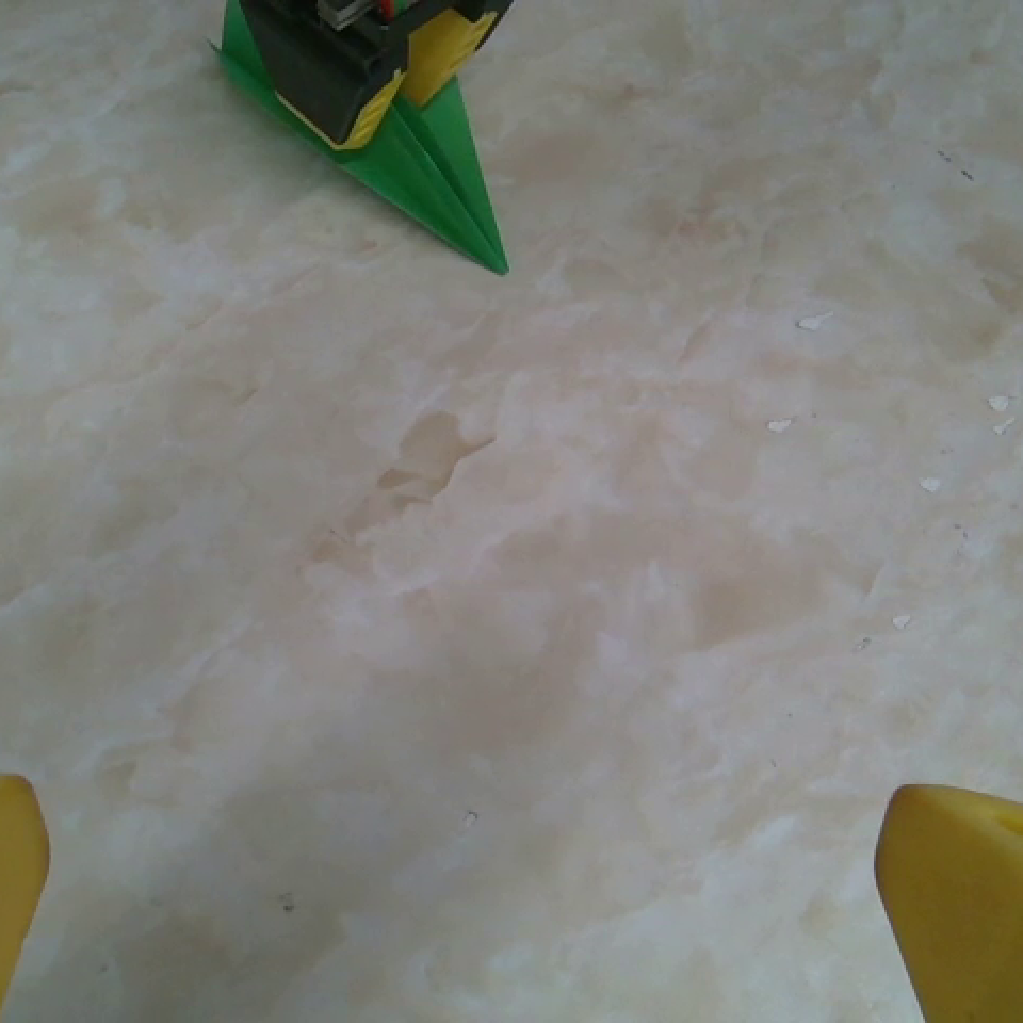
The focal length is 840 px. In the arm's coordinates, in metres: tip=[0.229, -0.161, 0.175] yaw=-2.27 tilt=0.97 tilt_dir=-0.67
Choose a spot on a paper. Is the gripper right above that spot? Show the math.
Paper: pixel (437, 160)
Spot straight below the gripper: (475, 925)
Error right in the image ~ -0.014 m
Error up in the image ~ 0.277 m
Image right, in the arm's axes = (cos(yaw), sin(yaw)) = (cos(-2.27), sin(-2.27)) = (-0.644, -0.765)
Image up, in the arm's axes = (-sin(yaw), cos(yaw)) = (0.765, -0.644)
Move = error right * image right + error up * image up = -0.014 * (-0.644, -0.765) + 0.277 * (0.765, -0.644) = (0.221, -0.168) m
Target = tip + move = (0.229, -0.161) + (0.221, -0.168) = (0.450, -0.329) m
Distance to move = sqrt(0.221**2 + (-0.168)**2) = 0.278 m
Lined up (within 0.02 m)? 0.278 >= 0.02, so no
